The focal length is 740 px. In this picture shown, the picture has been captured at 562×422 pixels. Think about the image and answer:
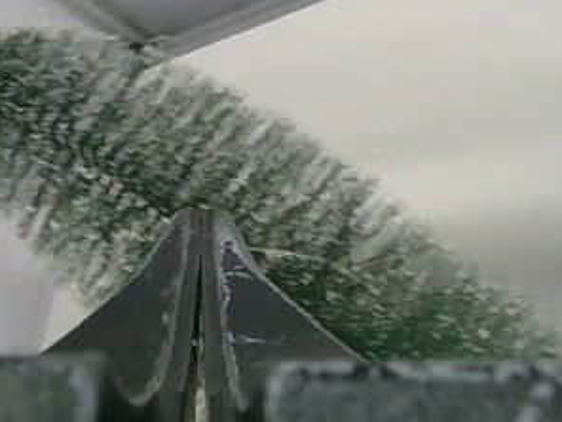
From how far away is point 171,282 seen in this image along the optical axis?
0.345 ft

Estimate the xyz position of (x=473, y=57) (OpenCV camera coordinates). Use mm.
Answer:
(144, -115, 563)

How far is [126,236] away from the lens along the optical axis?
0.189 meters

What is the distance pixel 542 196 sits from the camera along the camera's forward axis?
1.601 feet

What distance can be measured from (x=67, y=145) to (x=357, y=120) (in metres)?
0.437

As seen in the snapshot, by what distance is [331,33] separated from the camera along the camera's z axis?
0.668 metres

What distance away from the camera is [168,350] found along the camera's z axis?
82 millimetres

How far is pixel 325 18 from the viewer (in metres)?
0.683

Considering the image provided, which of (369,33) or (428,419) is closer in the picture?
(428,419)

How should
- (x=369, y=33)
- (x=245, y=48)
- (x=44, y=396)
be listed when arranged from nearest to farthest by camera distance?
(x=44, y=396) < (x=369, y=33) < (x=245, y=48)

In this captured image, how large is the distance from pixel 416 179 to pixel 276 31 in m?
0.249

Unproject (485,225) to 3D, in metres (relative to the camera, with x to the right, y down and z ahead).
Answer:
(0.133, 0.008, 0.505)

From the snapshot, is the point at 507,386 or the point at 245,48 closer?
the point at 507,386

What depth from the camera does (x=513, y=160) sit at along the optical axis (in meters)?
0.511

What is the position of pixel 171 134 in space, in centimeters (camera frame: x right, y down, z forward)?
(-2.9, -2.1, 19.6)

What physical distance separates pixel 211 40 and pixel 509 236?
17.48 inches

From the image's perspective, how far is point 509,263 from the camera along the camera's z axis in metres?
0.484

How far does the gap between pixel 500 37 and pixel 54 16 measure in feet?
1.717

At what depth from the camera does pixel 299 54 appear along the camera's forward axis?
685 millimetres

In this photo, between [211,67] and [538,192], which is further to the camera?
[211,67]

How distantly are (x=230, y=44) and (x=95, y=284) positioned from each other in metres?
0.598

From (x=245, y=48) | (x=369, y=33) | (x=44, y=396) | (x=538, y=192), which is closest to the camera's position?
(x=44, y=396)

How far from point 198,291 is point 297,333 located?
0.069 ft
